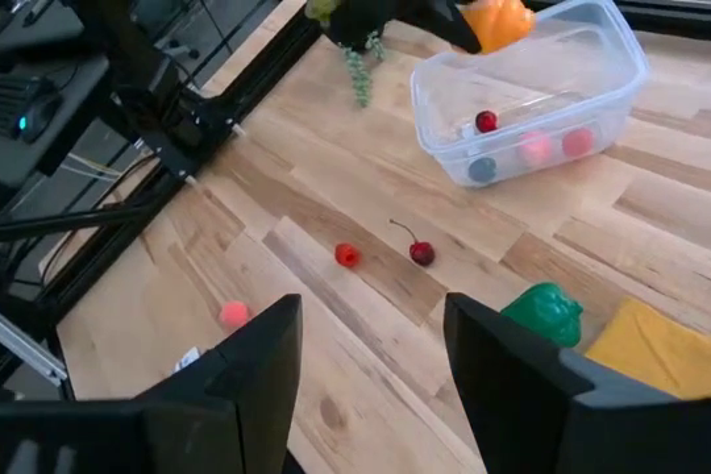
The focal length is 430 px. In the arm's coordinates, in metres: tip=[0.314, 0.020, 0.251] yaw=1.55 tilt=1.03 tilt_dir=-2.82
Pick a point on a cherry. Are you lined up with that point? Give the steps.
Cherry: pixel (423, 254)
Where the gripper would land, going straight down: (538, 443)
Gap right in the image ≈ -0.059 m
Gap up in the image ≈ 0.163 m
Image right, in the arm's axes = (cos(yaw), sin(yaw)) = (cos(1.55), sin(1.55)) = (0.021, 1.000)
Image up, in the arm's axes = (-sin(yaw), cos(yaw)) = (-1.000, 0.021)
Move = gap right × image right + gap up × image up = -0.059 × (0.021, 1.000) + 0.163 × (-1.000, 0.021) = (-0.164, -0.056) m
Goal = tip + move = (0.314, 0.020) + (-0.164, -0.056) = (0.150, -0.036) m
Length of the move = √((-0.164)² + (-0.056)²) = 0.173 m
Lined up (within 0.02 m)? 0.173 ≥ 0.02, so no
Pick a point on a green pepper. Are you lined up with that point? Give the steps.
Green pepper: pixel (545, 311)
Where the gripper would land, going straight down: (538, 443)
Gap right in the image ≈ 0.029 m
Gap up in the image ≈ 0.077 m
Image right, in the arm's axes = (cos(yaw), sin(yaw)) = (cos(1.55), sin(1.55)) = (0.021, 1.000)
Image up, in the arm's axes = (-sin(yaw), cos(yaw)) = (-1.000, 0.021)
Move = gap right × image right + gap up × image up = 0.029 × (0.021, 1.000) + 0.077 × (-1.000, 0.021) = (-0.076, 0.031) m
Goal = tip + move = (0.314, 0.020) + (-0.076, 0.031) = (0.238, 0.051) m
Length of the move = √((-0.076)² + 0.031²) = 0.082 m
Lined up (within 0.02 m)? 0.082 ≥ 0.02, so no
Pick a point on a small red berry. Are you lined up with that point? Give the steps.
Small red berry: pixel (486, 119)
Where the gripper would land, going straight down: (538, 443)
Gap right in the image ≈ 0.025 m, ignoring height (the point only appears left of the landing spot because of the viewpoint)
Gap up in the image ≈ 0.291 m
Image right, in the arm's axes = (cos(yaw), sin(yaw)) = (cos(1.55), sin(1.55)) = (0.021, 1.000)
Image up, in the arm's axes = (-sin(yaw), cos(yaw)) = (-1.000, 0.021)
Move = gap right × image right + gap up × image up = 0.025 × (0.021, 1.000) + 0.291 × (-1.000, 0.021) = (-0.290, 0.031) m
Goal = tip + move = (0.314, 0.020) + (-0.290, 0.031) = (0.024, 0.051) m
Length of the move = √((-0.290)² + 0.031²) = 0.292 m
Lined up (within 0.02 m)? 0.292 ≥ 0.02, so no
